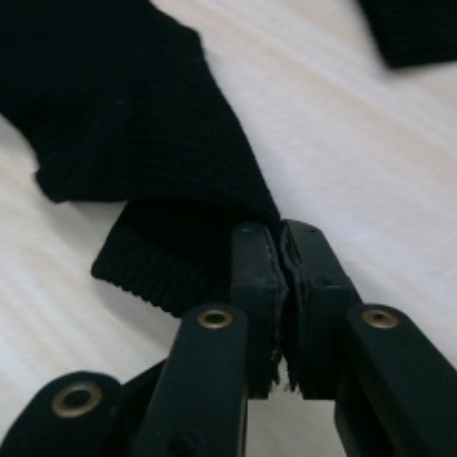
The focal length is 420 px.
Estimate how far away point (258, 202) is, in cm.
11.4
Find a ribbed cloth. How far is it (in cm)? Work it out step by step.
Location: (88, 67)
Edge pixels: (38, 171), (205, 64)
Size in pixels = sqrt((205 - 38)^2 + (171 - 64)^2) = 198 px
True size ≈ 7.5 cm
Depth = focal length * true size / size in pixels = 420 * 7.5 / 198 = 15.9 cm
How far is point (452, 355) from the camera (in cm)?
13.2
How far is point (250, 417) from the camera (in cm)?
12.7
